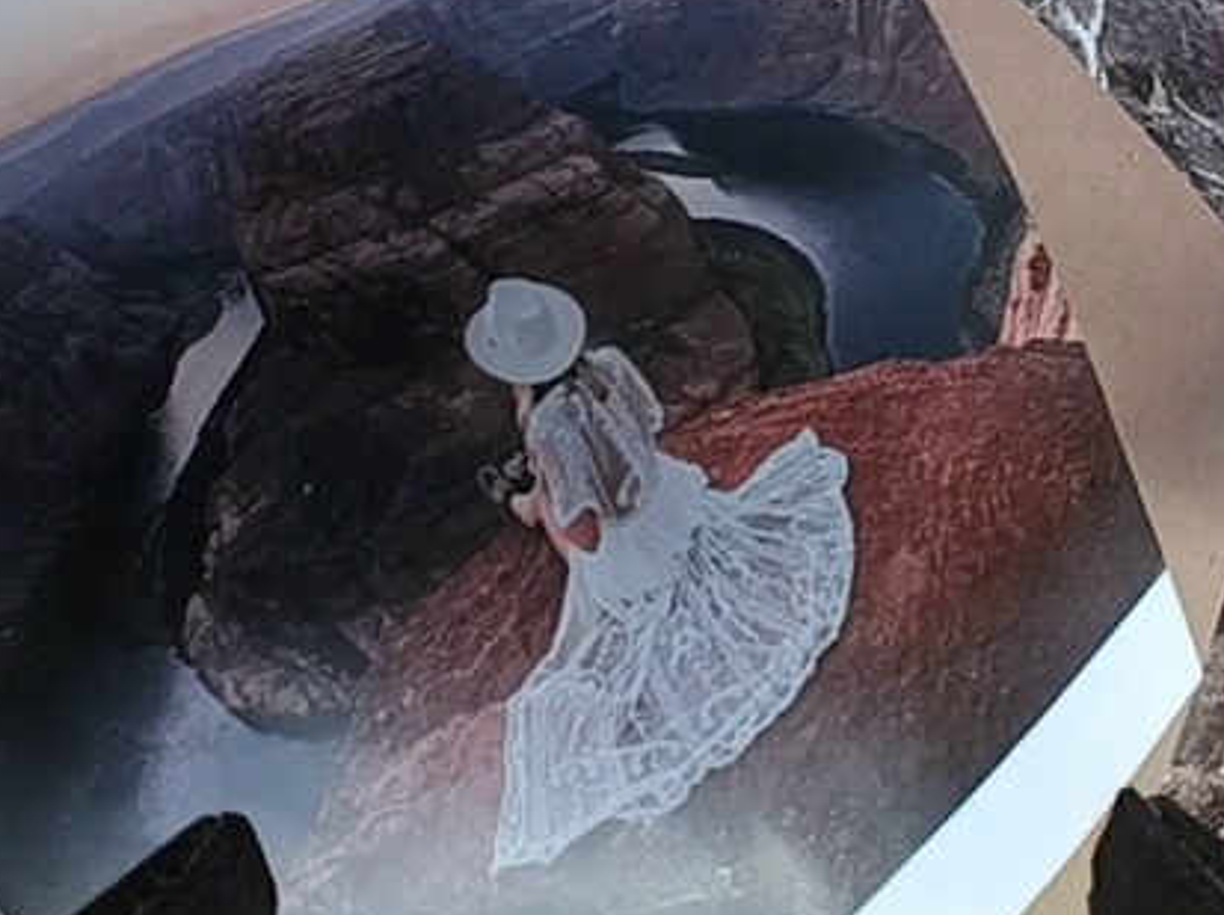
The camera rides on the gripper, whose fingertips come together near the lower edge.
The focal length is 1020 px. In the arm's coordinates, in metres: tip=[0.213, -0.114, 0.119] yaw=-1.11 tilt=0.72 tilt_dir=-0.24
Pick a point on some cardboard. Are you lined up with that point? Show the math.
Cardboard: at (1178, 315)
Where the gripper would land, going straight down: (415, 680)
Offset right in the picture ≈ 0.245 m
Offset up in the picture ≈ 0.082 m
Picture right, in the arm's axes = (cos(yaw), sin(yaw)) = (cos(-1.11), sin(-1.11)) = (0.445, -0.896)
Picture up, in the arm's axes = (-sin(yaw), cos(yaw)) = (0.896, 0.445)
Move = offset right × picture right + offset up × picture up = 0.245 × (0.445, -0.896) + 0.082 × (0.896, 0.445) = (0.182, -0.183) m
New position = tip + move = (0.213, -0.114) + (0.182, -0.183) = (0.395, -0.297) m
Length of the move = √(0.182² + (-0.183)²) = 0.258 m
Lined up (within 0.02 m)? 0.258 ≥ 0.02, so no
